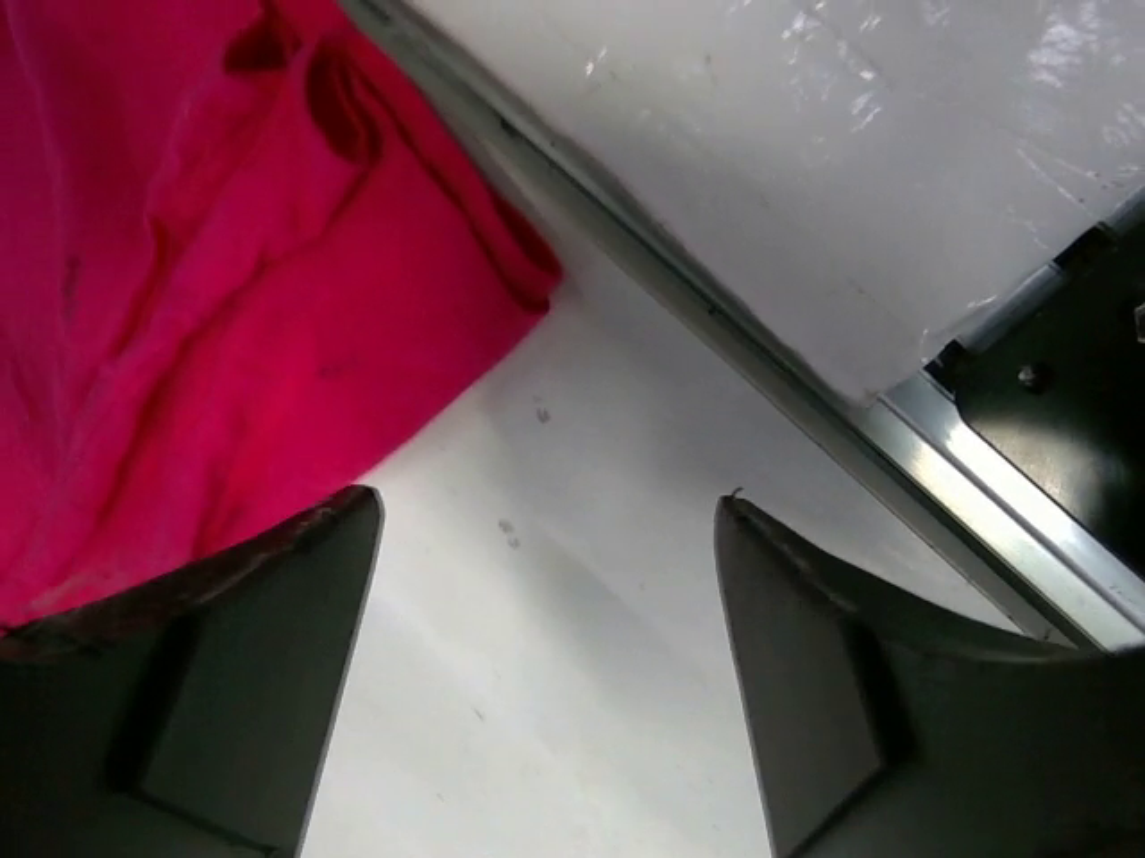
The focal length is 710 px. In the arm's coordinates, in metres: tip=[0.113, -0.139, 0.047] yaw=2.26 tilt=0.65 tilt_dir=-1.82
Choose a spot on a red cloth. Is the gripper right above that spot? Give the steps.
Red cloth: at (263, 267)
Spot straight below the gripper: (609, 453)
Offset right in the picture ≈ -0.104 m
Offset up in the picture ≈ 0.043 m
Picture right, in the arm's axes = (cos(yaw), sin(yaw)) = (cos(2.26), sin(2.26)) = (-0.636, 0.772)
Picture up, in the arm's axes = (-sin(yaw), cos(yaw)) = (-0.772, -0.636)
Move = offset right × picture right + offset up × picture up = -0.104 × (-0.636, 0.772) + 0.043 × (-0.772, -0.636) = (0.033, -0.108) m
Goal = tip + move = (0.113, -0.139) + (0.033, -0.108) = (0.146, -0.247) m
Distance to move = √(0.033² + (-0.108)²) = 0.113 m
Lined up (within 0.02 m)? 0.113 ≥ 0.02, so no
